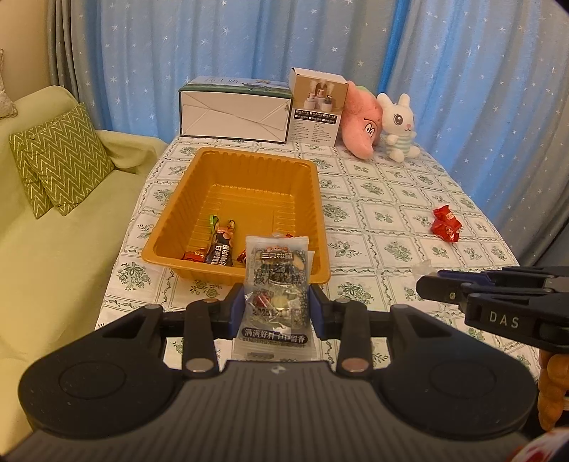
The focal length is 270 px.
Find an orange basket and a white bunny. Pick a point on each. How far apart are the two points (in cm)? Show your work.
Orange basket: pixel (269, 194), depth ≈ 48.8 cm
White bunny: pixel (398, 119), depth ≈ 61.2 cm
Gap in the image plane ≈ 40.1 cm
Depth gap = 61.2 − 48.8 = 12.4 cm
Distance = √(gap in the image plane² + depth gap²) = √(40.1² + 12.4²) = 42.0 cm
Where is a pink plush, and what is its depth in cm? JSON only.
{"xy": [360, 124], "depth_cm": 64.6}
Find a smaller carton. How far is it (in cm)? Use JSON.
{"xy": [319, 93], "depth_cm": 58.9}
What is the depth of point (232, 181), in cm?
48.4
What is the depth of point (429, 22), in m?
0.55
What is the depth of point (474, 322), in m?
0.12
